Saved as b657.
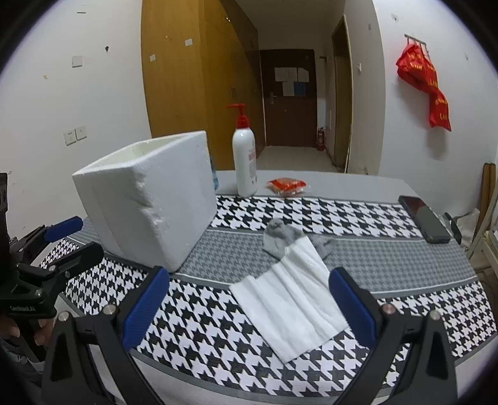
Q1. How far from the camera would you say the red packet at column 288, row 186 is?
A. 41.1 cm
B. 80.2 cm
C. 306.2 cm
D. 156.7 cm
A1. A

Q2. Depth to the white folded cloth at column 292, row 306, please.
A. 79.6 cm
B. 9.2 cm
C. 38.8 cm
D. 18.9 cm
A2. D

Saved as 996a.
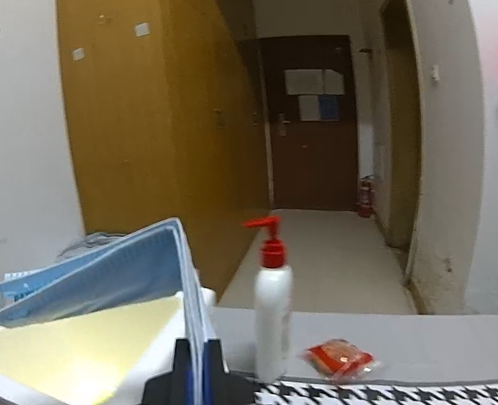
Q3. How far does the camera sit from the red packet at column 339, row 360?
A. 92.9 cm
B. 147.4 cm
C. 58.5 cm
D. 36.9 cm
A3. D

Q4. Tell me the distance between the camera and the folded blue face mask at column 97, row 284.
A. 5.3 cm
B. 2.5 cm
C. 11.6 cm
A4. C

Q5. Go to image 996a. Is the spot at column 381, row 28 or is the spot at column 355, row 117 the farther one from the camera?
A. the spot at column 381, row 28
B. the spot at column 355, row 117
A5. B

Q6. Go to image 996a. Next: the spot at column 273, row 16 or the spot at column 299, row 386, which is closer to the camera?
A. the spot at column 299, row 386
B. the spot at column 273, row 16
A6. A

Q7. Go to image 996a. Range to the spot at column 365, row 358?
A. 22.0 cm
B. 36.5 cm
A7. B

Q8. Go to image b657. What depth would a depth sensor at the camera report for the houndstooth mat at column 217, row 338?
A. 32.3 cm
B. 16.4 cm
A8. B

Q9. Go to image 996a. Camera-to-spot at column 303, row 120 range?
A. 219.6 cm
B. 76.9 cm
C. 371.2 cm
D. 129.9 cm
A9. C

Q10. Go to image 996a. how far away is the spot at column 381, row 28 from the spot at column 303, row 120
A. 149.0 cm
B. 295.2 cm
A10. A

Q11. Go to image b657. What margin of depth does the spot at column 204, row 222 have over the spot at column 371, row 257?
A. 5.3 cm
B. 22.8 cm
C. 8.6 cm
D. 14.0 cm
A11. C

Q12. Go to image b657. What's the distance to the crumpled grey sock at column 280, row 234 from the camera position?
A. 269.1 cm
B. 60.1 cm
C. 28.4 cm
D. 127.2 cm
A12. C

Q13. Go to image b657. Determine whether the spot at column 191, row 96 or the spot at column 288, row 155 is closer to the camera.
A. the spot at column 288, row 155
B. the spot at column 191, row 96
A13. B

